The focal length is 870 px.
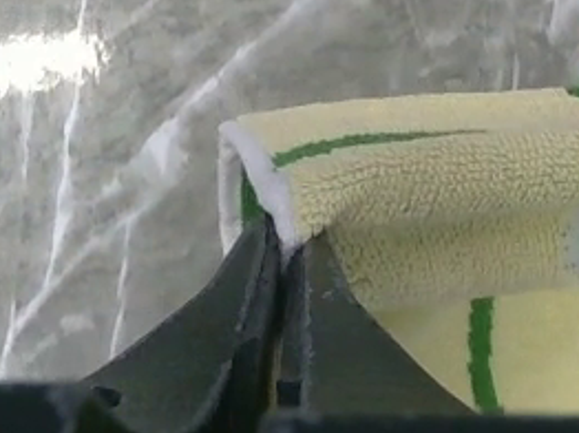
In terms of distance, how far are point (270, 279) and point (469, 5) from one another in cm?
17.9

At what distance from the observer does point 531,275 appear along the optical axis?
7.16 inches

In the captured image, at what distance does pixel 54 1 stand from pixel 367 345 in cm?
18.8

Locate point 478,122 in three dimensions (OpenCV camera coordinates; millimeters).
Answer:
(41, -20, 185)

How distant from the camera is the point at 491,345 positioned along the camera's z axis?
268 mm

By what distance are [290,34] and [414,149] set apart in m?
0.12

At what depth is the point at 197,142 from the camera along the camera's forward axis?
10.11 inches

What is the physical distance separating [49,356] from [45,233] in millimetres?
36

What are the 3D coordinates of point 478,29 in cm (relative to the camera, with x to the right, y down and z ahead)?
(6.0, -5.9, 26.8)

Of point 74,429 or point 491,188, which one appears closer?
point 74,429

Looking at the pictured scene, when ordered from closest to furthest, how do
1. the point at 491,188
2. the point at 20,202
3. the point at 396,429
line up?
the point at 396,429
the point at 491,188
the point at 20,202

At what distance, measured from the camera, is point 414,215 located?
15.0cm

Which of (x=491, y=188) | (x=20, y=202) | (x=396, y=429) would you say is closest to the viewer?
(x=396, y=429)

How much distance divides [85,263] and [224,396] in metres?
0.18

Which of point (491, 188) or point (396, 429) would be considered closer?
point (396, 429)

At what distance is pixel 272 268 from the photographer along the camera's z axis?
12.1 centimetres

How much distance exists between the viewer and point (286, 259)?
0.13 metres

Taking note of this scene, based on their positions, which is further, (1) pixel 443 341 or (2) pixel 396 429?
(1) pixel 443 341

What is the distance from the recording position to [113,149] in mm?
253

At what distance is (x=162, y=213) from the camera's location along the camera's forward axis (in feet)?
0.84

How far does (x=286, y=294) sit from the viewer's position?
0.11 metres

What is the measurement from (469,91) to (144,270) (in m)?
0.11

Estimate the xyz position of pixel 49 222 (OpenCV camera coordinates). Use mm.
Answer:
(-69, 1, 252)
